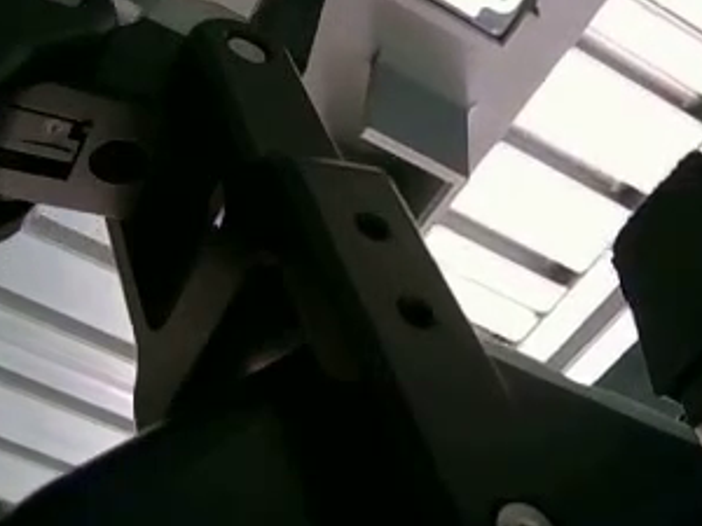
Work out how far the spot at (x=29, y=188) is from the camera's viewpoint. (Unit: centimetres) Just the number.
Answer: 10.1
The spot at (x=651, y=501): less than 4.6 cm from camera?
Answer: No.
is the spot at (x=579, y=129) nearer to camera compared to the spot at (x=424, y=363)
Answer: No.
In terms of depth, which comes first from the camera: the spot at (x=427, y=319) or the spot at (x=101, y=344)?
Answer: spot at (x=427, y=319)
